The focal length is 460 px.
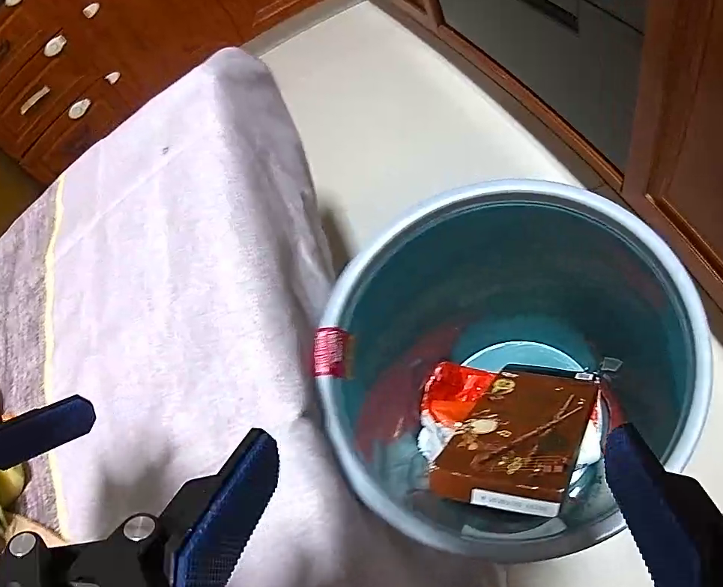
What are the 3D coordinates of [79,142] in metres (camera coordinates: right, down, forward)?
(-0.958, -0.496, 1.269)

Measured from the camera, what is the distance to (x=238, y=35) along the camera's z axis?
4.134 feet

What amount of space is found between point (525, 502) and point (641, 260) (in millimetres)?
182

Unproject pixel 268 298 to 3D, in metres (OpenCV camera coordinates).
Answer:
(-0.053, 0.002, 0.259)

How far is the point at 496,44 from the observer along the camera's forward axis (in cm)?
75.6

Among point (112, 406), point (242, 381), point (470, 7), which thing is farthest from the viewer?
point (470, 7)

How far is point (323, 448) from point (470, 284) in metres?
0.215

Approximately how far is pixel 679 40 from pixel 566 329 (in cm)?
33.1

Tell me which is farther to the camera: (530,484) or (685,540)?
(530,484)

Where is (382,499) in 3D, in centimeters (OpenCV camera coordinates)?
(0.8, 10.9, 22.8)

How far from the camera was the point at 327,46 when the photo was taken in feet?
4.116

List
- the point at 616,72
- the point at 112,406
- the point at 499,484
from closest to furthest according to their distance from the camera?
1. the point at 112,406
2. the point at 499,484
3. the point at 616,72

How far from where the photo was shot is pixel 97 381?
27.8 cm

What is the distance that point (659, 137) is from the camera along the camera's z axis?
0.458m

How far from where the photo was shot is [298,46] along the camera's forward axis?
4.317 ft

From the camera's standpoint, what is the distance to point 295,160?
0.481 metres

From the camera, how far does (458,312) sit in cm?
41.7

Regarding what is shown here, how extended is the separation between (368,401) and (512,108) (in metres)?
0.806

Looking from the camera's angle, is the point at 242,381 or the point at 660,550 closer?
the point at 660,550

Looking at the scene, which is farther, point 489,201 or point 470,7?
point 470,7

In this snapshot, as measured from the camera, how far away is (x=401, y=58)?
3.608ft

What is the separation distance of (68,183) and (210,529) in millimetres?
496

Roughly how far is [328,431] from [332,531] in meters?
0.072
